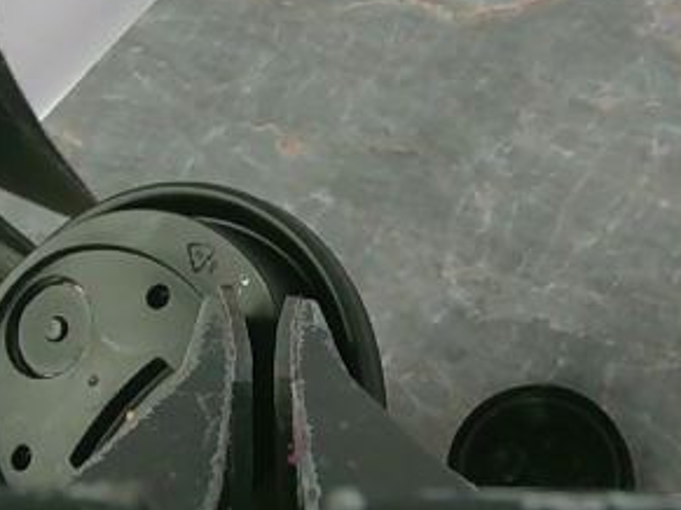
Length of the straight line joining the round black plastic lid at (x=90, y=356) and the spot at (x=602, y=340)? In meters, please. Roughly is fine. It's about 0.39 m.
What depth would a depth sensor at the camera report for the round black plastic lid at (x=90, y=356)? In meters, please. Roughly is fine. Roughly 0.17 m.
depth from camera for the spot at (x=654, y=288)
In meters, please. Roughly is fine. Estimated at 0.51 m.
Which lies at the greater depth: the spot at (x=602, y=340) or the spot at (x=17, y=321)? The spot at (x=602, y=340), I'd say.
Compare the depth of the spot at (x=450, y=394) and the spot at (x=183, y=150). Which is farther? The spot at (x=183, y=150) lies farther out.
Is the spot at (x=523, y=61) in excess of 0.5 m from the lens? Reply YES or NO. YES
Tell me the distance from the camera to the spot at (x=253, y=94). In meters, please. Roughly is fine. Maybe 0.72 m.
